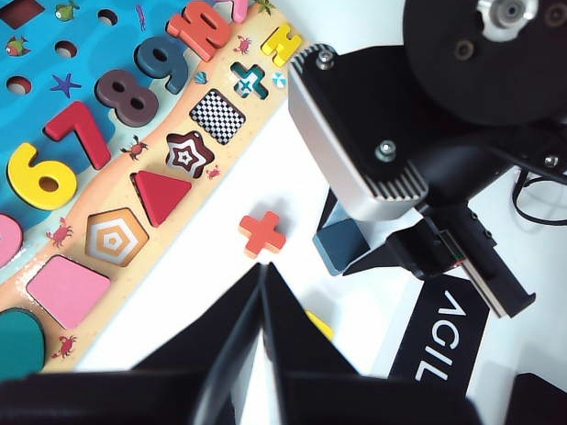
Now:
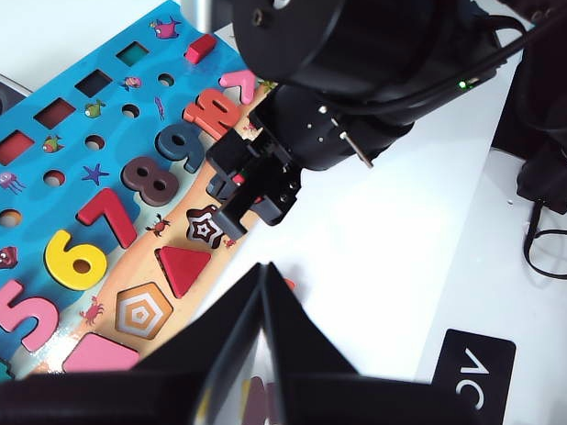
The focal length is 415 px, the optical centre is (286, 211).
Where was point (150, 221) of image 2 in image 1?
[126, 143]
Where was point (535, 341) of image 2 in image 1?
hidden
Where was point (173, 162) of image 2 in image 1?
[154, 79]
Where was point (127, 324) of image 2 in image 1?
[98, 249]
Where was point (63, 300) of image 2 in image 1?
[28, 219]
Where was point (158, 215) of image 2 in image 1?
[135, 136]
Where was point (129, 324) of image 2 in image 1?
[101, 249]
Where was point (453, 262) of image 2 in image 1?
hidden
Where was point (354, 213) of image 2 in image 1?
hidden
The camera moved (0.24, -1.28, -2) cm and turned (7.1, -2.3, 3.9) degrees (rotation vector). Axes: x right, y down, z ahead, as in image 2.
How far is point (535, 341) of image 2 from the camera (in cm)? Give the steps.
In image 1: hidden, so can't triangulate
Depth ~ 43.0 cm
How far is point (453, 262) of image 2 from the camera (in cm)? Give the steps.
In image 1: hidden, so can't triangulate
Depth ~ 46.1 cm
